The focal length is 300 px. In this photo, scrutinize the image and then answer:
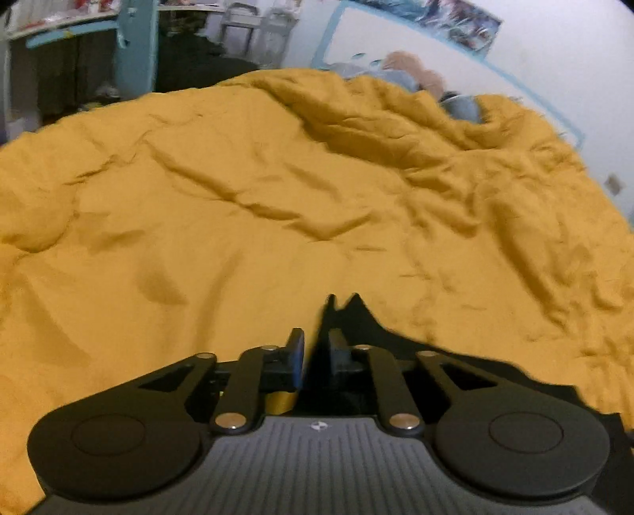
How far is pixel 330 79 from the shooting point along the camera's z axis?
64.4cm

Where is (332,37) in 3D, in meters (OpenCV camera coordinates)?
(0.073, -1.222, 1.247)

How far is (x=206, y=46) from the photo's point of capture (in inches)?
28.64

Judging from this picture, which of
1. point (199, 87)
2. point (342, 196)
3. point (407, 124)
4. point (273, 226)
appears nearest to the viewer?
point (273, 226)

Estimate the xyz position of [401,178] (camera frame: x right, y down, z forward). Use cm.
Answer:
(13.4, -13.9, 45.2)

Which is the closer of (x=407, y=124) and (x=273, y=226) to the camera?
(x=273, y=226)

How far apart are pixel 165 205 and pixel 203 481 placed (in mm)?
243

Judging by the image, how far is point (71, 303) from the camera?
146 mm

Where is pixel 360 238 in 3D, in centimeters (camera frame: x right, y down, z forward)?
(4.4, -2.7, 30.8)

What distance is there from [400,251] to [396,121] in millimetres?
269

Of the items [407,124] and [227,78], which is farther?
[227,78]

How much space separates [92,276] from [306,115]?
0.43m

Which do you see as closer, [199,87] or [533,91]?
[199,87]

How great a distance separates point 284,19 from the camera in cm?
108.4

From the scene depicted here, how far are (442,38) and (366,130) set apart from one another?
1.30 m

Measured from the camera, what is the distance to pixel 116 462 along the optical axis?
0.122ft

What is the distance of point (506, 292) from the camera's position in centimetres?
34.3

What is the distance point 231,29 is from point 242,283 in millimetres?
1504

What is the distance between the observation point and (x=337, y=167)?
39.9 centimetres

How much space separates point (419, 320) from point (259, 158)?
27.0cm

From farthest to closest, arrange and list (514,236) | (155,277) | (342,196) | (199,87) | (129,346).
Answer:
1. (199,87)
2. (514,236)
3. (342,196)
4. (155,277)
5. (129,346)

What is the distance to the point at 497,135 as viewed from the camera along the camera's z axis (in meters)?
0.70

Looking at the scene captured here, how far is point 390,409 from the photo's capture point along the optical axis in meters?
0.06
